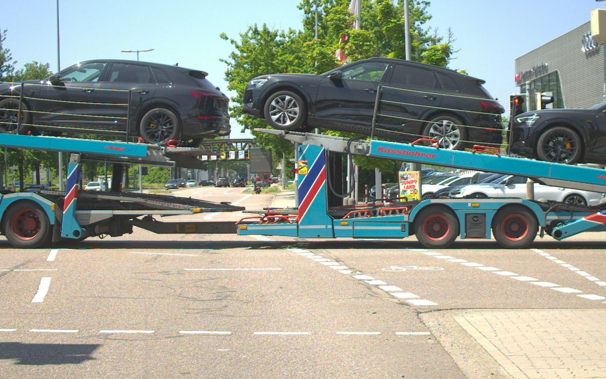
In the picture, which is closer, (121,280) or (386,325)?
(386,325)

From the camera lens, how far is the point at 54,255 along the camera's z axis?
19531mm

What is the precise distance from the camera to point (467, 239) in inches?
808

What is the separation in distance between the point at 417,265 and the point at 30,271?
5.60 metres

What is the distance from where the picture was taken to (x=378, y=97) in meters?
20.9

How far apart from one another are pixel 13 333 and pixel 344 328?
2.98 m

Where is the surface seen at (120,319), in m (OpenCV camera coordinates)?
(-1.78, 1.25, 11.41)

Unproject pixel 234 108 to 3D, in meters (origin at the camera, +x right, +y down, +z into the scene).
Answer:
(-1.26, -1.48, 21.42)

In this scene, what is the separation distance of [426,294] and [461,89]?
25.7 ft

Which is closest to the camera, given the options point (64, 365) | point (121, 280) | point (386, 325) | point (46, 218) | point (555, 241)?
point (64, 365)

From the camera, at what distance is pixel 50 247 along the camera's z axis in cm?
2170

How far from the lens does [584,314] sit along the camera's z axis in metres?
11.7

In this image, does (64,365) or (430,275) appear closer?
(64,365)

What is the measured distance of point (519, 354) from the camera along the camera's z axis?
30.4ft

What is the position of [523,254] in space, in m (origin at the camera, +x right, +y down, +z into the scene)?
(3.60, 1.05, 19.10)

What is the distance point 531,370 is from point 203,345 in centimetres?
282

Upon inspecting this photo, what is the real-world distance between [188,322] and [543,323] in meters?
3.37

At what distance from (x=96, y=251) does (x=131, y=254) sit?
1318mm

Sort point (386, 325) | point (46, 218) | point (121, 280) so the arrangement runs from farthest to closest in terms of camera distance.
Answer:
point (46, 218) → point (121, 280) → point (386, 325)

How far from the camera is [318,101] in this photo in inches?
834

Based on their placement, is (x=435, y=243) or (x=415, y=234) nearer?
(x=415, y=234)

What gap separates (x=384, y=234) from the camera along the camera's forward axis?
67.7 feet

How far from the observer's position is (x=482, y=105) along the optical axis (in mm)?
20684
